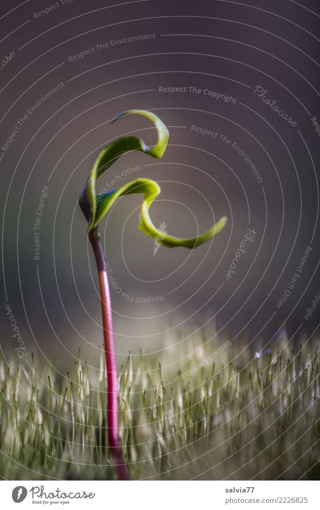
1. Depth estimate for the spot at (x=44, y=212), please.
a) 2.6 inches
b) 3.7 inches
b) 3.7 inches
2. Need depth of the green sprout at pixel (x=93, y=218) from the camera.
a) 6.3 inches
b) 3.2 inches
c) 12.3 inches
b) 3.2 inches
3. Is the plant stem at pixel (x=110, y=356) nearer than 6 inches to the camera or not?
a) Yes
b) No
a) Yes
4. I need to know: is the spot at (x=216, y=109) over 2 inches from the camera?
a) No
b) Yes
b) Yes
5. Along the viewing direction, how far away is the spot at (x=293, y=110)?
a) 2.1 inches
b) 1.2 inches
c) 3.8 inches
c) 3.8 inches
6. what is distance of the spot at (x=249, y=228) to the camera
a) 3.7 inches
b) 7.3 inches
a) 3.7 inches
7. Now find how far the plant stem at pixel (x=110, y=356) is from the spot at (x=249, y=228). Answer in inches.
1.0 inches
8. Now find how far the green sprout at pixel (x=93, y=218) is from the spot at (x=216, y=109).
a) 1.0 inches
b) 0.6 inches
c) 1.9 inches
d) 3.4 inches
a) 1.0 inches
